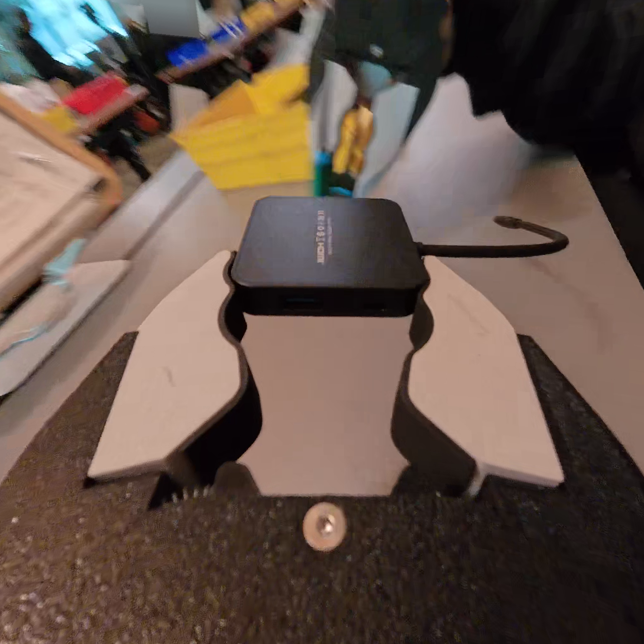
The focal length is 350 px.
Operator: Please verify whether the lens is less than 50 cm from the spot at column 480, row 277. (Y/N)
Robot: Y
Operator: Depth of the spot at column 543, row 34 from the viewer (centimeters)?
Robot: 25.8 cm
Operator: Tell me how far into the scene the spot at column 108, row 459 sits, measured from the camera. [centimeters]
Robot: 6.5 cm
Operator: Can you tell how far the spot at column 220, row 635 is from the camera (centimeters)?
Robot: 4.4 cm
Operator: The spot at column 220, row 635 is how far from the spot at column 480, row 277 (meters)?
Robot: 0.272 m
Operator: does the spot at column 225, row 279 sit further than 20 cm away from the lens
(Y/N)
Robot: N
